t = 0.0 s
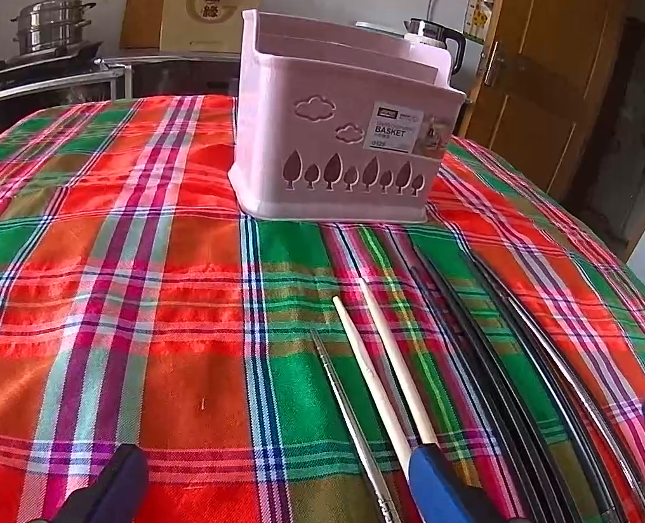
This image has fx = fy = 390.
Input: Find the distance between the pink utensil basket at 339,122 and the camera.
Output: 237 mm
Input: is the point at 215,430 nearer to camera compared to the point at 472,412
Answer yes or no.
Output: yes
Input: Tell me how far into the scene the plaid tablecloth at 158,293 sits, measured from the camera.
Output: 180 mm
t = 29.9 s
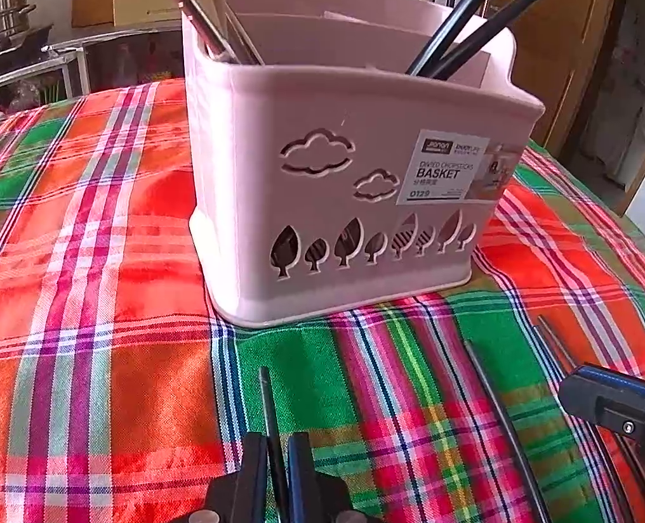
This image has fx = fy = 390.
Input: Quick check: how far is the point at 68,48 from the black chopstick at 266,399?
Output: 1073 mm
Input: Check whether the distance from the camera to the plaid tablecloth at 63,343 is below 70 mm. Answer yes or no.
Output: no
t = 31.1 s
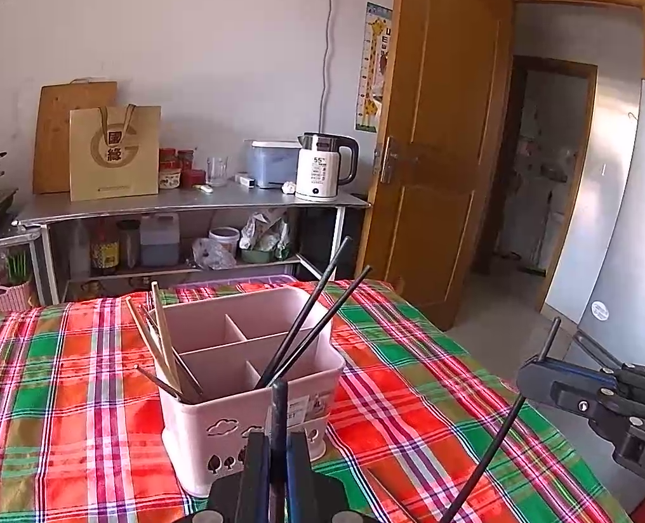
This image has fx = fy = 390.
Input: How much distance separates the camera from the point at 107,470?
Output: 274 mm
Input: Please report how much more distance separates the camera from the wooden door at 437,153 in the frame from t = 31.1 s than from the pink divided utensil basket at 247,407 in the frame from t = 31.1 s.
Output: 1312 mm
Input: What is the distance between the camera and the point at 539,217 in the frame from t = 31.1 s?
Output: 3668 mm
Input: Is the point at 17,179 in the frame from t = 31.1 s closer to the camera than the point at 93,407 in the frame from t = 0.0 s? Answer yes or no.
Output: no
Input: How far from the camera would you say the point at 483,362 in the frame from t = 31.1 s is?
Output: 1948 mm
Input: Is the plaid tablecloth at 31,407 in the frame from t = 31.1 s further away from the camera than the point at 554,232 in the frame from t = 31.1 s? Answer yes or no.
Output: no
